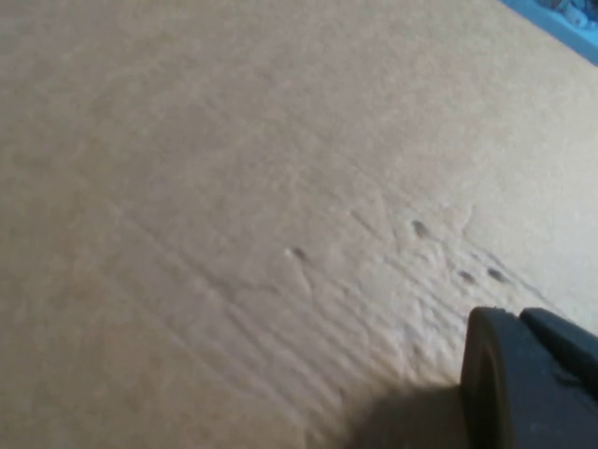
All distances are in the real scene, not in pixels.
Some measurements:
Point (430, 317) and point (42, 300) sit about 8.1 cm from each other.
In camera coordinates, point (430, 317) has a depth of 13.0 cm.
The estimated depth of point (422, 289) from the camera is 13.5 cm.
